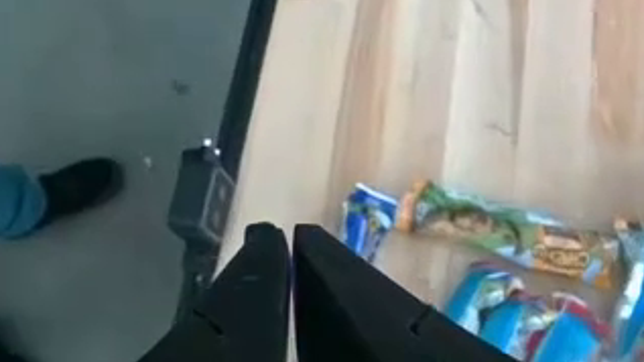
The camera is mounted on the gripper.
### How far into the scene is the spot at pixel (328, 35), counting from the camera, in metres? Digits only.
0.503

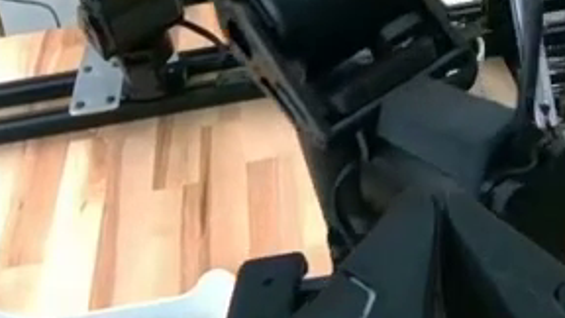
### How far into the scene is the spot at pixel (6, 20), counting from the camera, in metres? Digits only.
2.344

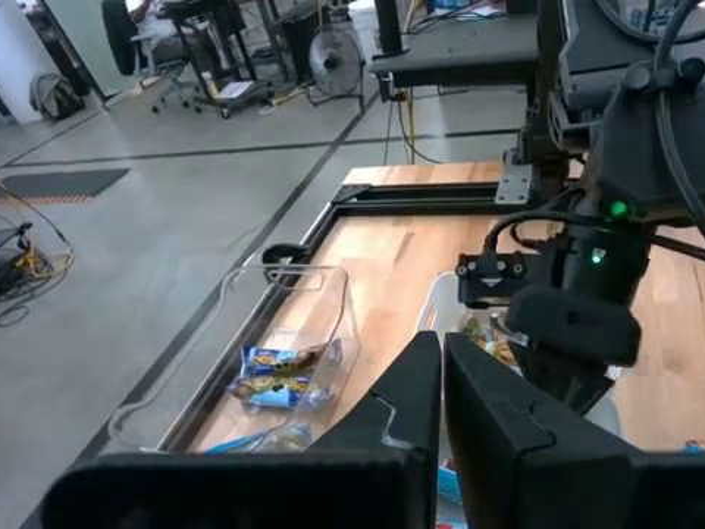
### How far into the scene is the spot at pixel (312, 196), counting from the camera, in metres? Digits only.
2.850

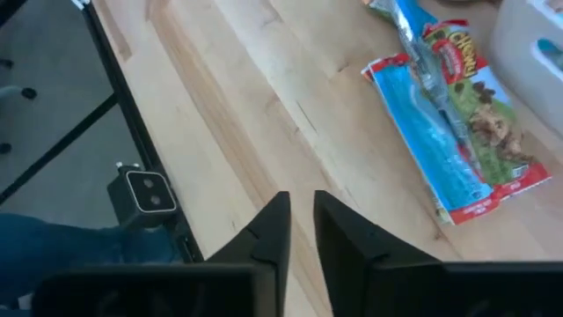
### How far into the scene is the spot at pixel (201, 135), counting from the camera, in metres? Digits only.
0.289

